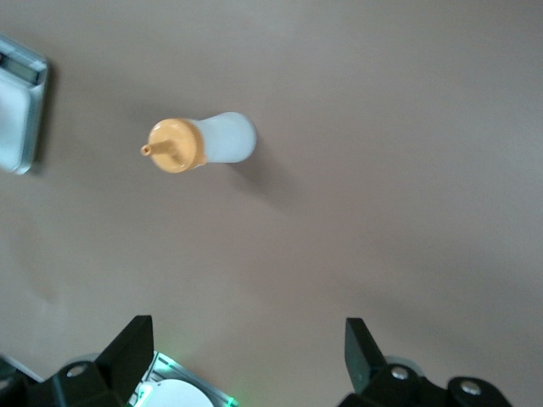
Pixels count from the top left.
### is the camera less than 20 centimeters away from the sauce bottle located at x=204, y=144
No.

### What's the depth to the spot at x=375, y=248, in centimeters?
45.2 centimeters.

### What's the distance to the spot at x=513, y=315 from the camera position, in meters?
0.425 meters.

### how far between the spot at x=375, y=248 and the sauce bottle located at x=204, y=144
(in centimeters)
27.1 centimeters.

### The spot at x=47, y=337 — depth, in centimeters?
69.1 centimeters.

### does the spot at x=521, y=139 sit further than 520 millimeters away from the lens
No.

